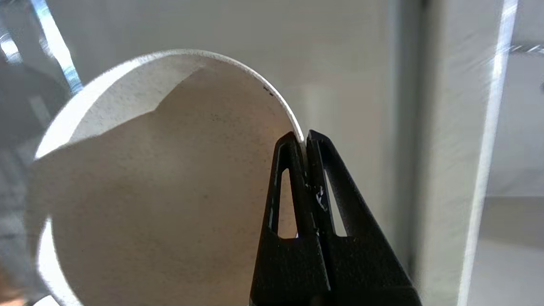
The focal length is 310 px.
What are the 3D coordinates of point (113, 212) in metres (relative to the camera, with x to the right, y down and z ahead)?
(-0.089, 0.034, 0.176)

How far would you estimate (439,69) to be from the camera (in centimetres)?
22.2

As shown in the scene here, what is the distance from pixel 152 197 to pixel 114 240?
0.098 feet

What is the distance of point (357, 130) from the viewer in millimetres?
281

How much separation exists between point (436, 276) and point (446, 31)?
230 mm

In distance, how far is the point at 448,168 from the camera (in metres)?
0.250

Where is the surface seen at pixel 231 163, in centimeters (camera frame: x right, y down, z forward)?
(-2.2, 0.6, 17.5)

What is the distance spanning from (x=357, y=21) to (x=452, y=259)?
0.773 ft

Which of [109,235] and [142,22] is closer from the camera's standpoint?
[109,235]

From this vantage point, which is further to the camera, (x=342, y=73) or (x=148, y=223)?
(x=342, y=73)

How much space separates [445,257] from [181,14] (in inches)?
12.98

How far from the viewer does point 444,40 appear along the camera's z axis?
213 mm

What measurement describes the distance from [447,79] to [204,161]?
0.184 meters

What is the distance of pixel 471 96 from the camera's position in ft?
0.733

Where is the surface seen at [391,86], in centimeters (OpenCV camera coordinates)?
(10.2, -5.7, 26.1)

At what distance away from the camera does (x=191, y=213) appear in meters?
0.183

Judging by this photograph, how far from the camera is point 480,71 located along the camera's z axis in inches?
8.48

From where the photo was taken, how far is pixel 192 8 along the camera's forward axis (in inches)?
10.51

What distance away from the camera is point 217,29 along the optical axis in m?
0.270

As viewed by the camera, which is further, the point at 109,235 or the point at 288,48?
the point at 288,48
